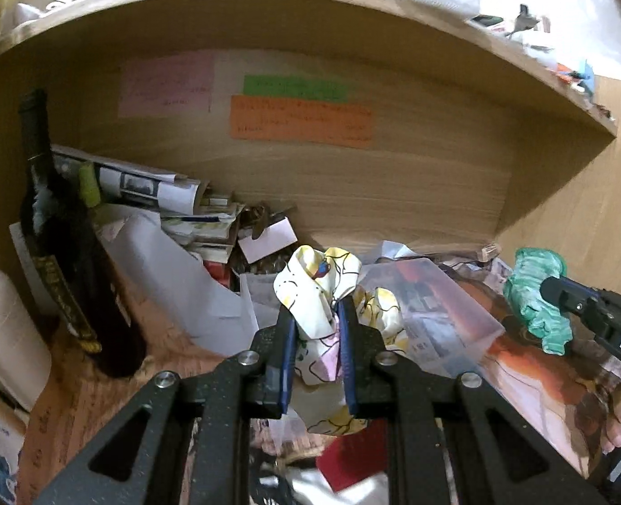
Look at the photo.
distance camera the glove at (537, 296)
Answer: 14.6 cm
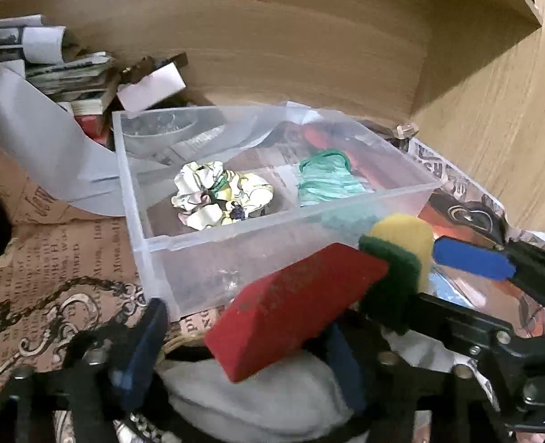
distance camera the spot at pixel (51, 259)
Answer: 16.4 cm
